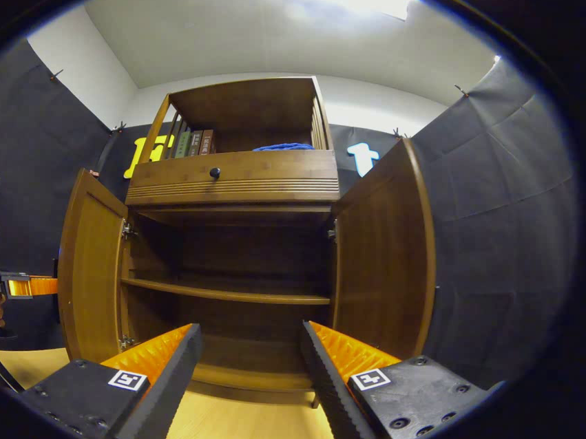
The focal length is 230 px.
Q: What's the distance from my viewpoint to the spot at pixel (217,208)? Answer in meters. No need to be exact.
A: 0.48 meters
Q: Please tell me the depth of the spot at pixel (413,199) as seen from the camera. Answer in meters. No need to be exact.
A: 0.20 meters
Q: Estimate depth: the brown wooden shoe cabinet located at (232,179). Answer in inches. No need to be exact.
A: 19 inches
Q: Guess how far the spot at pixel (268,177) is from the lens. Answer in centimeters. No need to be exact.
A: 48 centimeters
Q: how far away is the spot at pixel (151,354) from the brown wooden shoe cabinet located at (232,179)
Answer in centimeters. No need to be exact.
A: 45 centimeters
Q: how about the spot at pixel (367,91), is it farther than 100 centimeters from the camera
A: yes
